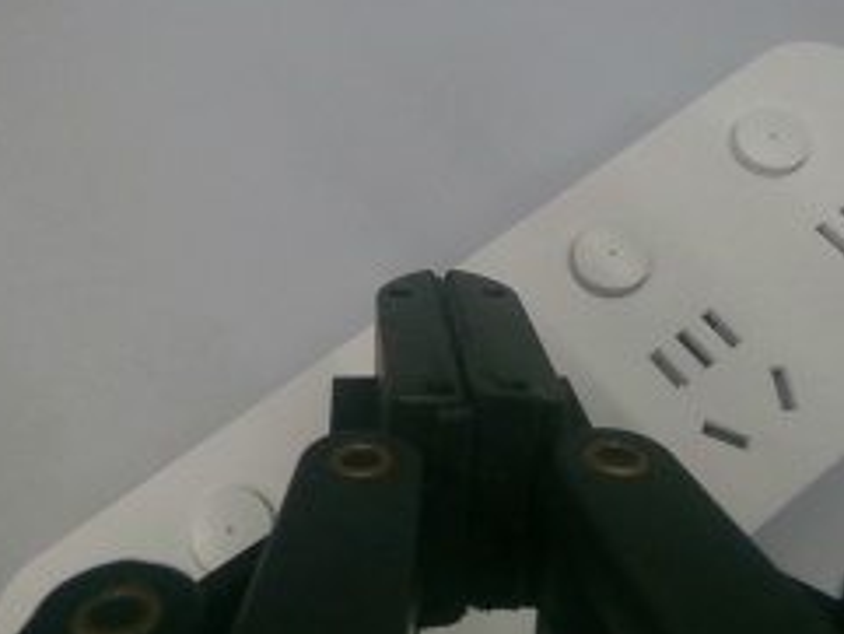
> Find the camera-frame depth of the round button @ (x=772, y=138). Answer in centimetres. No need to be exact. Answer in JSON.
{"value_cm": 15}
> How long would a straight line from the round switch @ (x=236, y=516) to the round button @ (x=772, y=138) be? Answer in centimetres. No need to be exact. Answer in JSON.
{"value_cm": 13}
